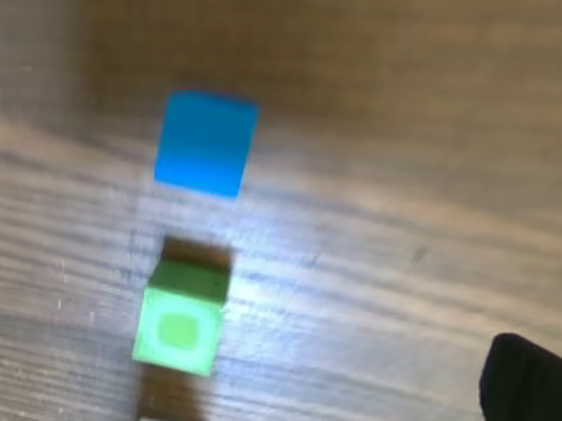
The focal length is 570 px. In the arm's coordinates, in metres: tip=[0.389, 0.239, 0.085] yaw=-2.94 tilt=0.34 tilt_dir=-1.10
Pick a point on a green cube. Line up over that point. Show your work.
Green cube: at (188, 286)
Where the gripper would land: (238, 226)
Error right in the image ≈ -0.015 m
Error up in the image ≈ -0.016 m
Image right, in the arm's axes = (cos(yaw), sin(yaw)) = (cos(-2.94), sin(-2.94)) = (-0.980, -0.200)
Image up, in the arm's axes = (-sin(yaw), cos(yaw)) = (0.200, -0.980)
Move = error right × image right + error up × image up = -0.015 × (-0.980, -0.200) + (-0.016) × (0.200, -0.980) = (0.011, 0.019) m
Goal = tip + move = (0.389, 0.239) + (0.011, 0.019) = (0.400, 0.258) m
Distance to move = √(0.011² + 0.019²) = 0.022 m
Lined up already (within 0.02 m)? 0.022 ≥ 0.02, so no
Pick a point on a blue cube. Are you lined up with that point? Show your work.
Blue cube: at (207, 118)
Where the gripper would land: (238, 226)
Error right in the image ≈ -0.009 m
Error up in the image ≈ 0.039 m
Image right, in the arm's axes = (cos(yaw), sin(yaw)) = (cos(-2.94), sin(-2.94)) = (-0.980, -0.200)
Image up, in the arm's axes = (-sin(yaw), cos(yaw)) = (0.200, -0.980)
Move = error right × image right + error up × image up = -0.009 × (-0.980, -0.200) + 0.039 × (0.200, -0.980) = (0.017, -0.036) m
Goal = tip + move = (0.389, 0.239) + (0.017, -0.036) = (0.406, 0.203) m
Distance to move = √(0.017² + (-0.036)²) = 0.040 m
Lined up (within 0.02 m)? 0.040 ≥ 0.02, so no
